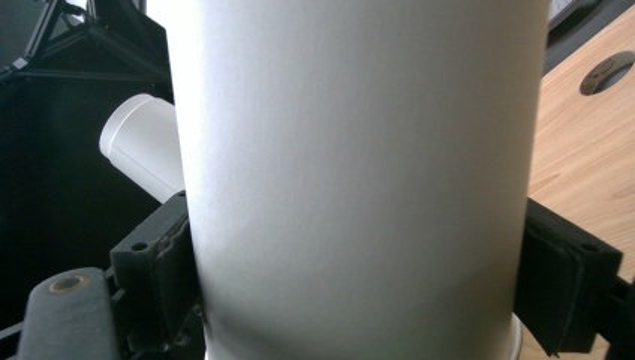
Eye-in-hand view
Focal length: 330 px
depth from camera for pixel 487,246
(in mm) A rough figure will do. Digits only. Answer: 61
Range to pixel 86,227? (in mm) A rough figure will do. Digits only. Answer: 1653
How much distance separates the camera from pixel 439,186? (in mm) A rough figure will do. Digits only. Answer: 54
